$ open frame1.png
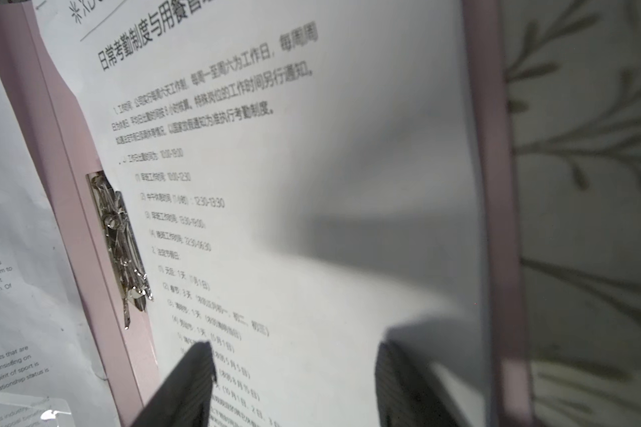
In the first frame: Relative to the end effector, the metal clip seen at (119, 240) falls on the left.
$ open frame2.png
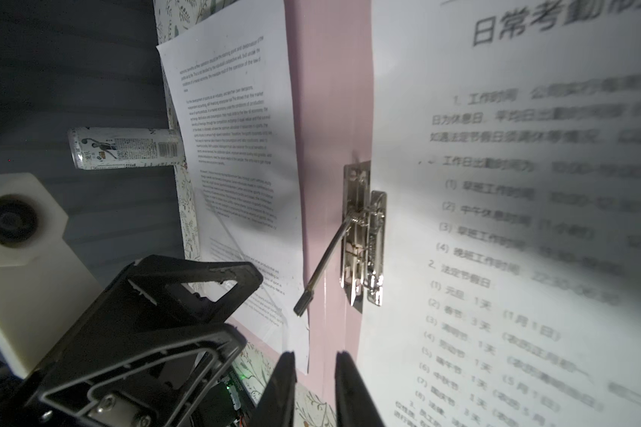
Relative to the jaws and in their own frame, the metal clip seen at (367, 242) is 3.3 cm right, 0.6 cm up and 7.2 cm forward.
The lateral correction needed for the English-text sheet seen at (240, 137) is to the left.
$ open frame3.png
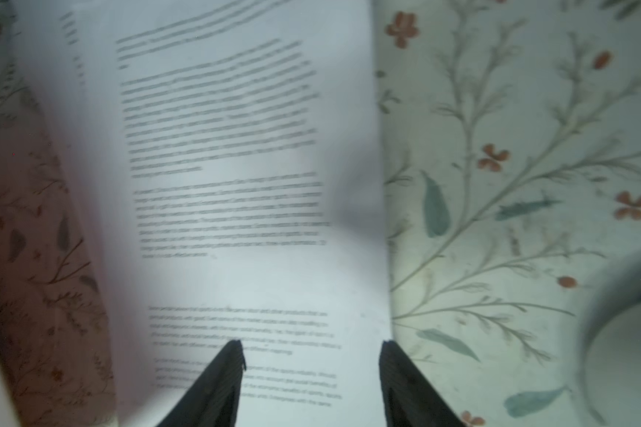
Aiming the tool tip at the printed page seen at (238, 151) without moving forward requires 4.5 cm left and 4.8 cm up.
